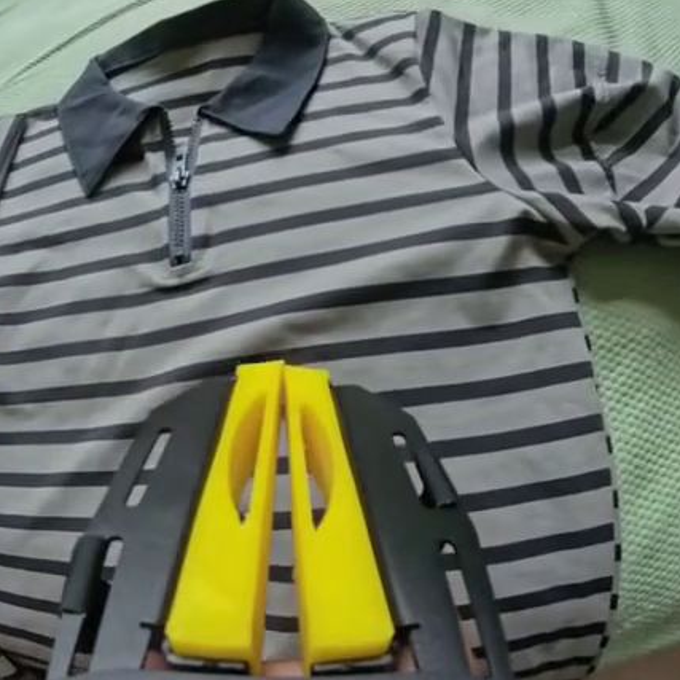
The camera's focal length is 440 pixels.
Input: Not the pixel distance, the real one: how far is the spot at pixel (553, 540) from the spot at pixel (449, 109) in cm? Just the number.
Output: 30.9
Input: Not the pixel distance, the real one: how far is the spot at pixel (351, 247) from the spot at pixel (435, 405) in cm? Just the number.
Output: 11.8
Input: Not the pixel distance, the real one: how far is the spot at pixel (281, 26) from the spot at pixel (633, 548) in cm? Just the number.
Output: 50.0
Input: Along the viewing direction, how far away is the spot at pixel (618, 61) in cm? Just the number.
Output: 32.3
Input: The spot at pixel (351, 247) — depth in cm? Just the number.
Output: 29.8
